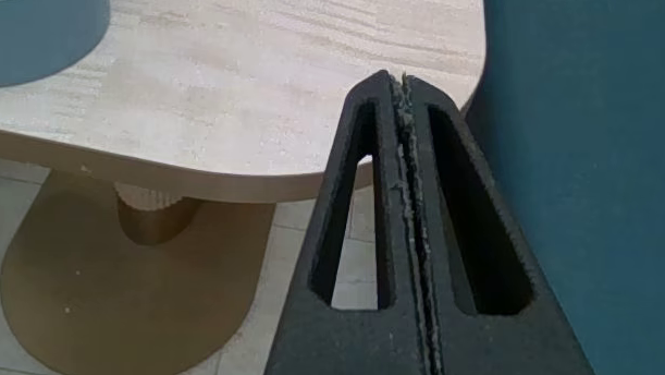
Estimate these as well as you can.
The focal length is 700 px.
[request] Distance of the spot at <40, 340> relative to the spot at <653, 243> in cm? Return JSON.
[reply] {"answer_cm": 81.1}
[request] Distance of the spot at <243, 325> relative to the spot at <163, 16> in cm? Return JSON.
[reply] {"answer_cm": 75.9}
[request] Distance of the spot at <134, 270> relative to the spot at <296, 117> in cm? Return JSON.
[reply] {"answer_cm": 83.6}
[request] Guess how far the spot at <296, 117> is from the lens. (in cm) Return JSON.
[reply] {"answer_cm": 33.3}
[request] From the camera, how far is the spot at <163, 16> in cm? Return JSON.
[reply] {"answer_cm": 37.9}
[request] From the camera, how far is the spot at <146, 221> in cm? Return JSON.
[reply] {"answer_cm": 111.5}
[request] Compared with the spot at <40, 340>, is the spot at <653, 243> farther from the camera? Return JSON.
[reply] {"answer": false}
